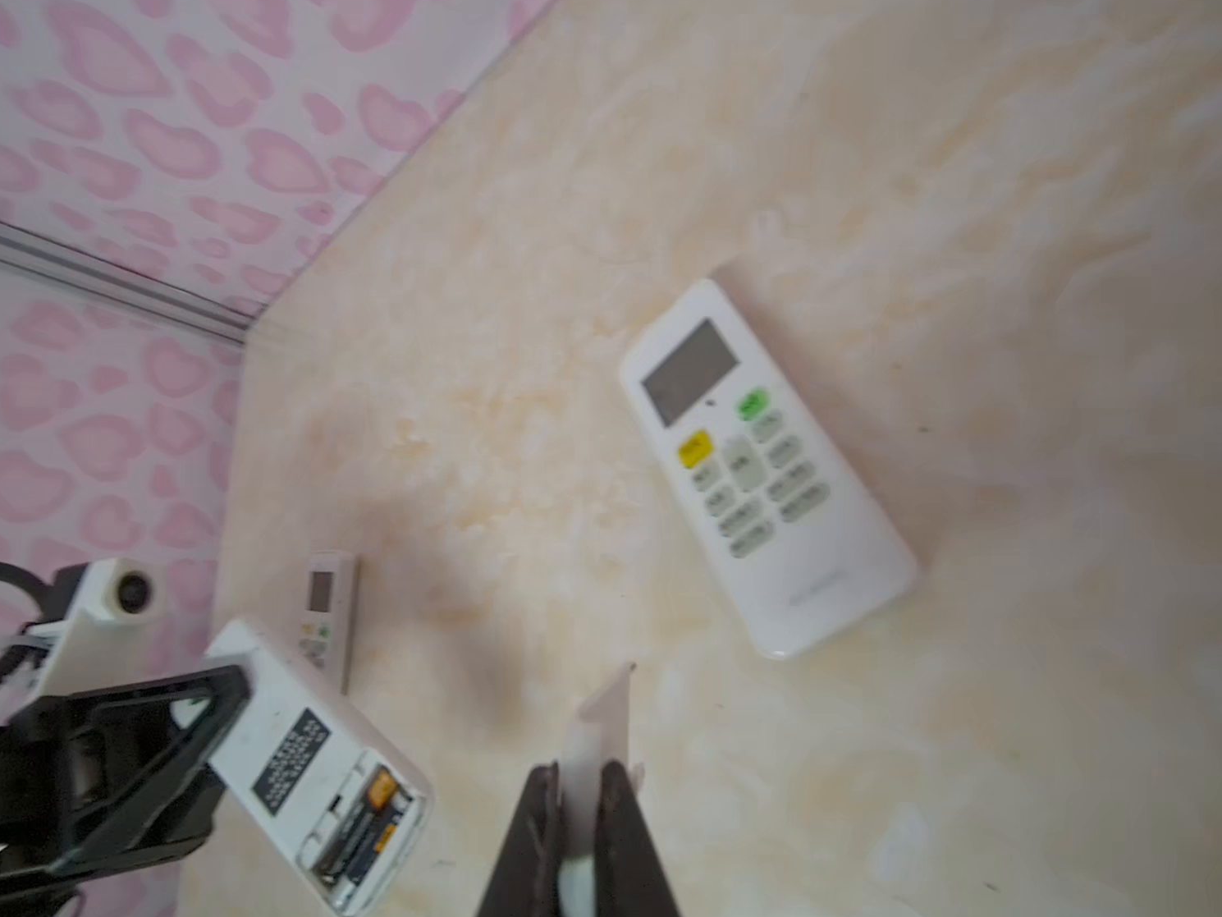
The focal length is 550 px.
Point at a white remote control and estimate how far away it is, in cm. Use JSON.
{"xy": [806, 550], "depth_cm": 17.5}
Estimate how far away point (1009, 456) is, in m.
0.158
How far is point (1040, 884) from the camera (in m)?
0.140
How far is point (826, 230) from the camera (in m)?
0.206
